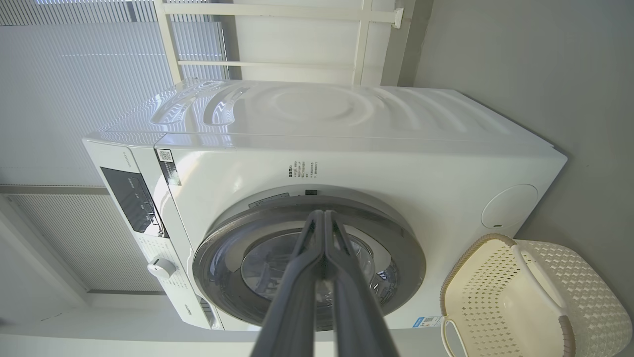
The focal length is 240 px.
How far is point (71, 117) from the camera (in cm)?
113.8
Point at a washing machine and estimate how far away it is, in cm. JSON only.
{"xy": [234, 155], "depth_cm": 35.0}
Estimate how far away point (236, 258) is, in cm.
44.7
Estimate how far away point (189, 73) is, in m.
0.997
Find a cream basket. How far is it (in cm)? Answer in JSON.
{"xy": [531, 306], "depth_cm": 46.7}
